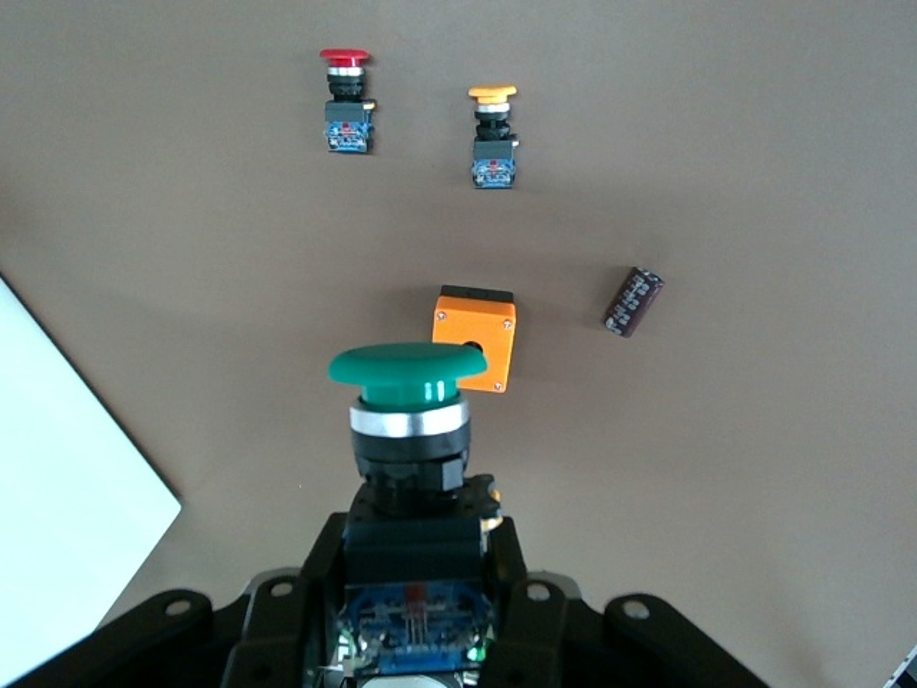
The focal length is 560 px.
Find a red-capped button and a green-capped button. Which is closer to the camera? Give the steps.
Red-capped button: pixel (338, 56), depth ≈ 43.2 cm
Green-capped button: pixel (416, 376), depth ≈ 13.3 cm
Comparison: 13.3 < 43.2
Closer to the camera: green-capped button
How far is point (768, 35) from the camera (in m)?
0.430
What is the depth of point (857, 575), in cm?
67.7
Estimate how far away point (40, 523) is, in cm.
51.2
